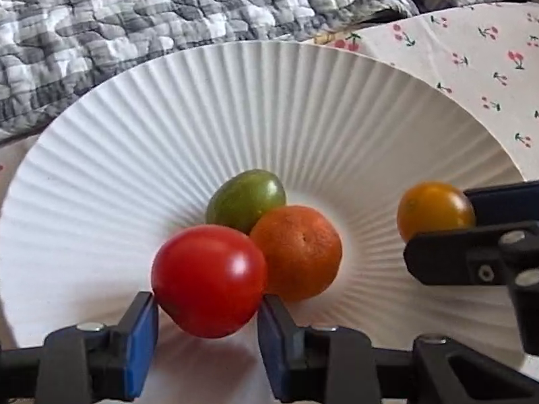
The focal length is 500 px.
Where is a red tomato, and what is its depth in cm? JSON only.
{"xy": [209, 276], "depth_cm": 14.0}
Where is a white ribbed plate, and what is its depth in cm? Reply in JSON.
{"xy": [131, 167], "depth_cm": 22.4}
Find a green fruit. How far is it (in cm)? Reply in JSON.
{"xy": [250, 194], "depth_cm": 20.3}
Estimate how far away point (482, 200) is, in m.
0.164
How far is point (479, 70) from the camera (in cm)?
29.8
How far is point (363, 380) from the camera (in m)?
0.080
